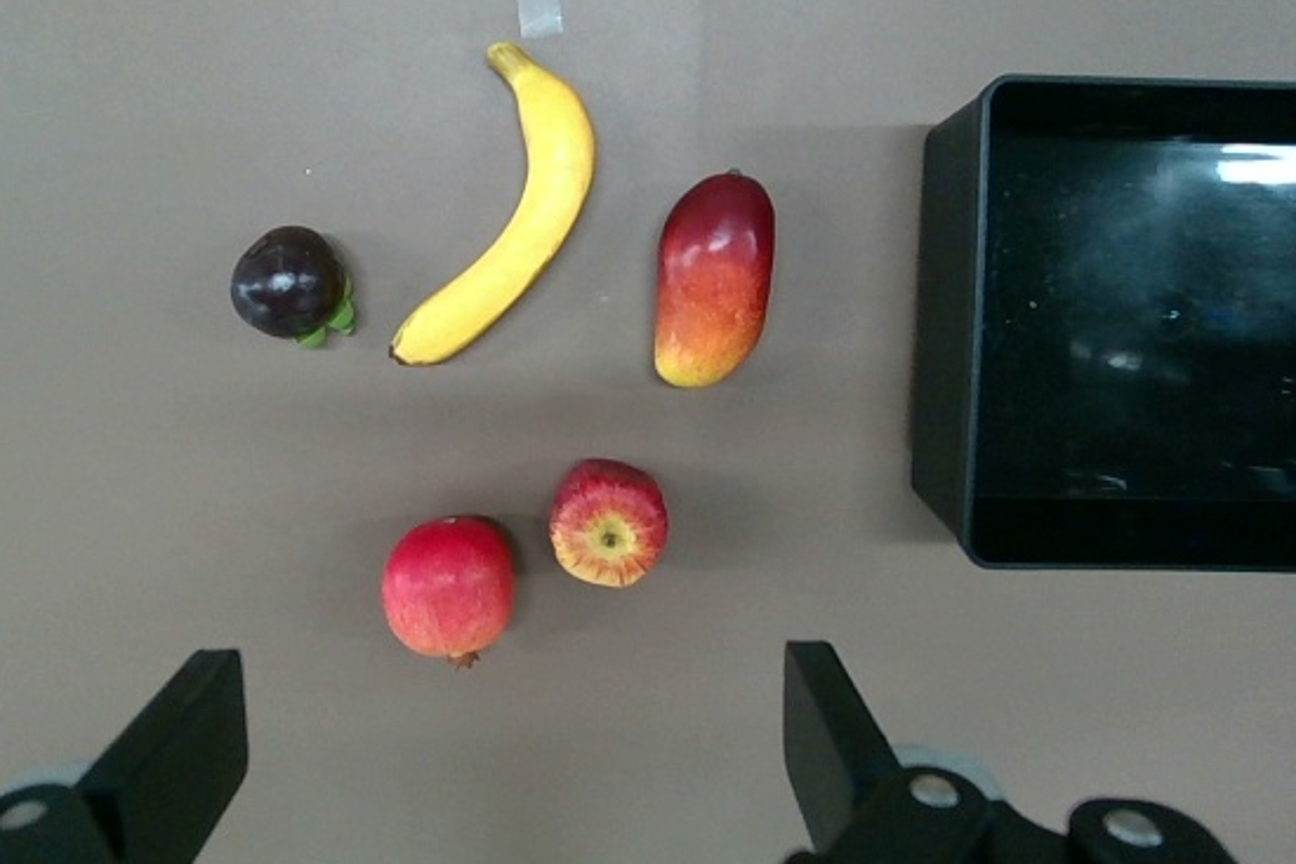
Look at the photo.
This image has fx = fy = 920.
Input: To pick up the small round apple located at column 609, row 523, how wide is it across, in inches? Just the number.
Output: 2.5
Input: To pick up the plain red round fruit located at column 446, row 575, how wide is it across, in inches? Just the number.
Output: 2.8
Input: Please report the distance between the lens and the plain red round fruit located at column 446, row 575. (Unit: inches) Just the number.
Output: 19.6
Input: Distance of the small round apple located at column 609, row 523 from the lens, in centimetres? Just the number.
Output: 50.0
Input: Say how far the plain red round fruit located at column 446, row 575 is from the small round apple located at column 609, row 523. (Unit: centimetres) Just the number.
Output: 9.3
